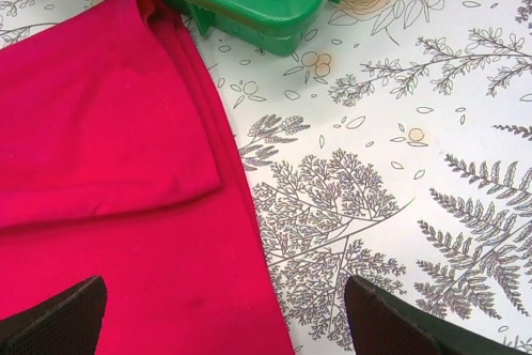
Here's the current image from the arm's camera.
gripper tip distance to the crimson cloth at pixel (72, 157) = 14.9 cm.
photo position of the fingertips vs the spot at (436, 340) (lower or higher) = Higher.
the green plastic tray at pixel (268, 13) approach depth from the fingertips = 10.4 cm.
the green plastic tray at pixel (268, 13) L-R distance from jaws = 1.8 cm right.
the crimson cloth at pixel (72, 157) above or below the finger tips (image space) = Above.
